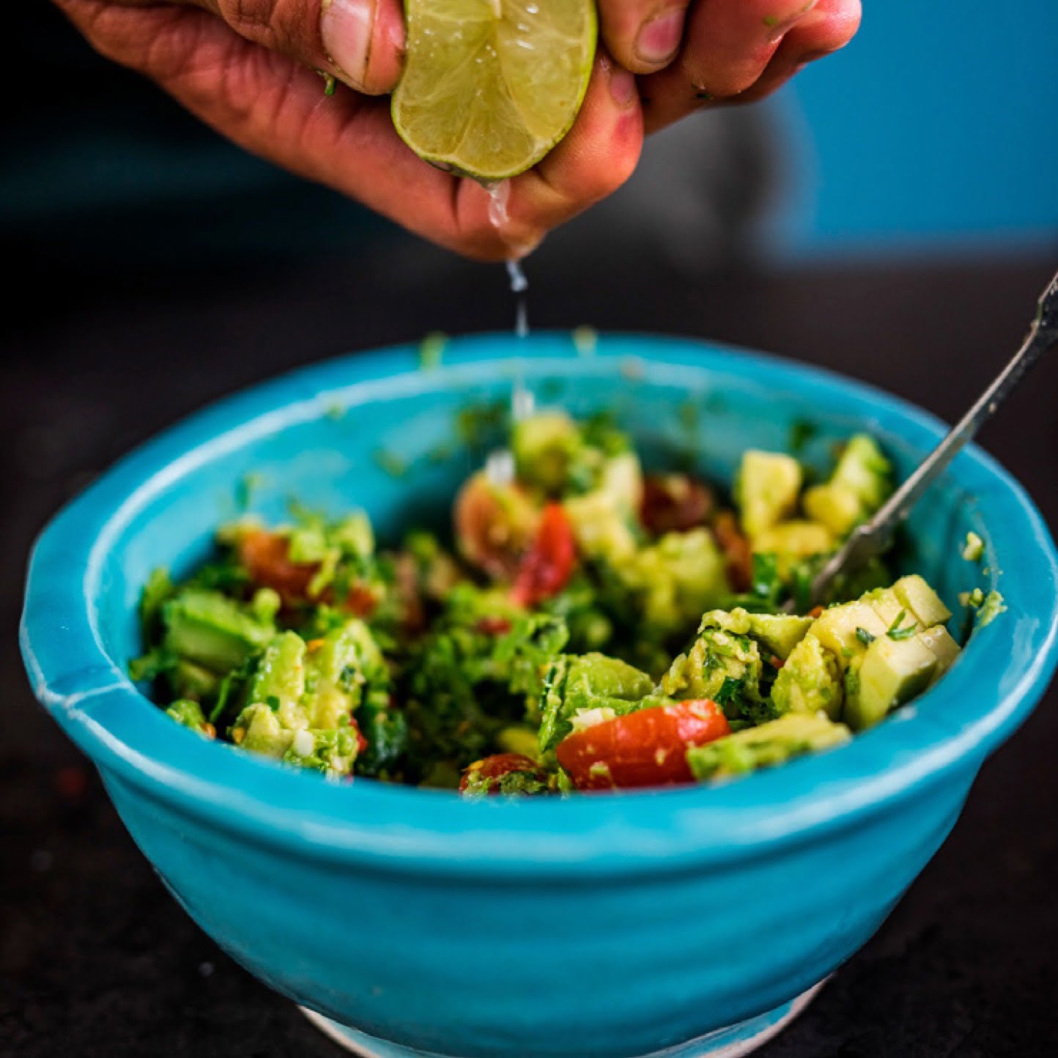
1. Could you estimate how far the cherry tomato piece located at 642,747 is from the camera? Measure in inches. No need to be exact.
Roughly 14 inches.
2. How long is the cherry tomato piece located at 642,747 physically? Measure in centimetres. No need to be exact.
3 centimetres.
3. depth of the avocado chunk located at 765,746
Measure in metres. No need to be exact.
0.34 metres or so.
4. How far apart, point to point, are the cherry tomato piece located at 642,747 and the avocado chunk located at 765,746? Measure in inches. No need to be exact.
Approximately 1 inch.
